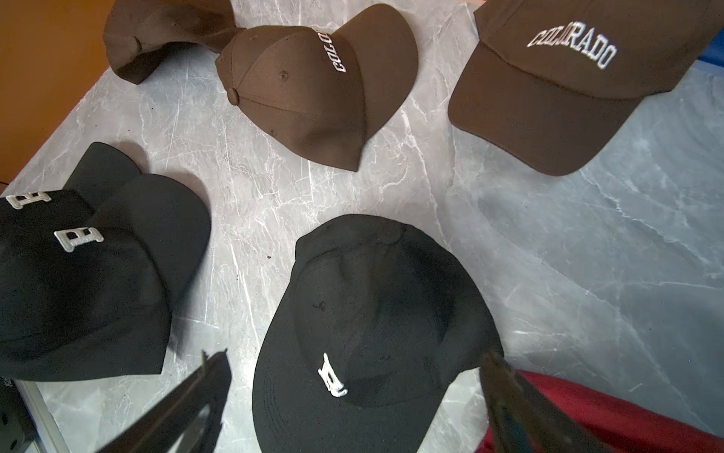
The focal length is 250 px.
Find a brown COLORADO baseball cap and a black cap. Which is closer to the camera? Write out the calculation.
Brown COLORADO baseball cap: at (566, 63), depth ≈ 23.1 cm
Black cap: at (383, 323), depth ≈ 16.3 cm
Depths: 16.3 < 23.1
Closer: black cap
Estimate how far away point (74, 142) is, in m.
0.430
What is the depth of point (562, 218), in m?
0.247
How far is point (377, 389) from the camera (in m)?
0.206
